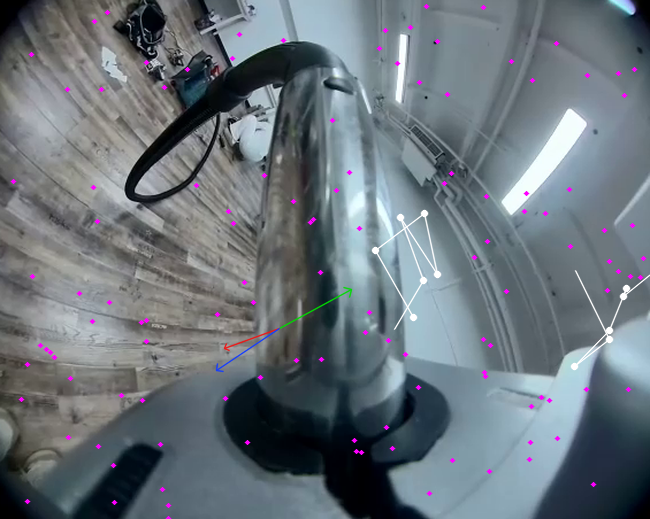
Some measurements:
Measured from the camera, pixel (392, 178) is 3.24m away.
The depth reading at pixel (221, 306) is 1.16m.
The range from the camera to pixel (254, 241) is 2.12m.
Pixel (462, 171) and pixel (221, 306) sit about 3.04m from each other.
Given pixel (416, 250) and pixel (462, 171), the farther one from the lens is pixel (416, 250).
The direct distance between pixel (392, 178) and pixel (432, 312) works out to 2.65m.
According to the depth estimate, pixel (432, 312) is 2.20m from the camera.
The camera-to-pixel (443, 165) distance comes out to 2.39m.
